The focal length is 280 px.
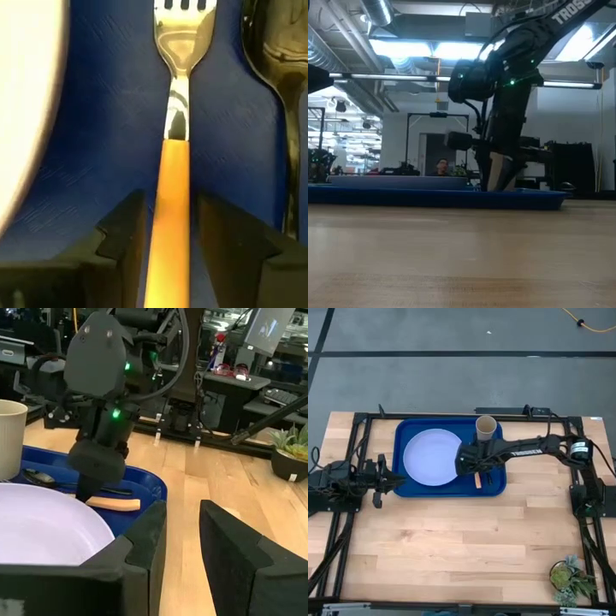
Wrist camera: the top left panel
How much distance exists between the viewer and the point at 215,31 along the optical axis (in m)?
0.107

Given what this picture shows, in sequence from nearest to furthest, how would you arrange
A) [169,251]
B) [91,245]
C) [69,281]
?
[69,281], [91,245], [169,251]

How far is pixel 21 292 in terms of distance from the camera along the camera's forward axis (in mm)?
34

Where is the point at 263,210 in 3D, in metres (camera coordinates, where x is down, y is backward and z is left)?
(0.022, -0.109, -0.043)

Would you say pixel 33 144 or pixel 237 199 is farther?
pixel 237 199

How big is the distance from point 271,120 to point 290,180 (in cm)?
2.4

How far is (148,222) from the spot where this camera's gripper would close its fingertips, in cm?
1.4

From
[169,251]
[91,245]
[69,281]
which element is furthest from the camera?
[169,251]

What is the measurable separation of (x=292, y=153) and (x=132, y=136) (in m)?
0.062

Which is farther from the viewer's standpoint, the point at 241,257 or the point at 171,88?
the point at 171,88

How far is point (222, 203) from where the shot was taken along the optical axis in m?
0.090

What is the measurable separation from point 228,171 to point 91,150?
0.183 feet

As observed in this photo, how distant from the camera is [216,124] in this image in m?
0.109

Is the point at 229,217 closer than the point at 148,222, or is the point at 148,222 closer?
the point at 229,217

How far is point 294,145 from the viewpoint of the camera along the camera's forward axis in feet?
0.347

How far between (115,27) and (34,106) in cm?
5.2

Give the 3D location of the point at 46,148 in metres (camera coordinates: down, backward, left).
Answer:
(-0.002, -0.116, 0.045)

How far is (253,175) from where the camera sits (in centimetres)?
10.9

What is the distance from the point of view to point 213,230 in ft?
0.276

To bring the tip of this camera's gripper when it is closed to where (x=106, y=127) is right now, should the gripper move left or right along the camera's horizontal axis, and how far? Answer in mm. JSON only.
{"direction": "left", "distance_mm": 28}

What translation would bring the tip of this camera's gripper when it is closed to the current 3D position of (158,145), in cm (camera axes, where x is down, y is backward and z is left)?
(-2.2, -0.2, 0.6)

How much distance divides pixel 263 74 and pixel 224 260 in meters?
0.068

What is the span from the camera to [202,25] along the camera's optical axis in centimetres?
10.5

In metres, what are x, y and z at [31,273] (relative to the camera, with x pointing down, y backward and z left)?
(0.014, -0.033, 0.015)

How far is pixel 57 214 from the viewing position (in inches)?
4.65
